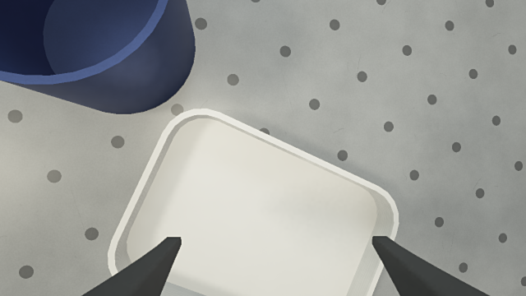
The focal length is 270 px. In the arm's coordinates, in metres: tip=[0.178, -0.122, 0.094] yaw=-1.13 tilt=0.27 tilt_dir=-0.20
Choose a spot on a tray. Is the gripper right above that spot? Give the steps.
Tray: at (252, 215)
Spot straight below the gripper: (257, 207)
Gap right in the picture ≈ -0.003 m
Gap up in the picture ≈ -0.005 m
Picture right, in the arm's axes = (cos(yaw), sin(yaw)) = (cos(-1.13), sin(-1.13)) = (0.427, -0.904)
Picture up, in the arm's axes = (-sin(yaw), cos(yaw)) = (0.904, 0.427)
Move = gap right × picture right + gap up × picture up = -0.003 × (0.427, -0.904) + (-0.005) × (0.904, 0.427) = (-0.006, 0.001) m
Goal = tip + move = (0.178, -0.122) + (-0.006, 0.001) = (0.172, -0.121) m
Length of the move = √((-0.006)² + 0.001²) = 0.006 m
Lined up (within 0.02 m)? 0.006 < 0.02, so yes
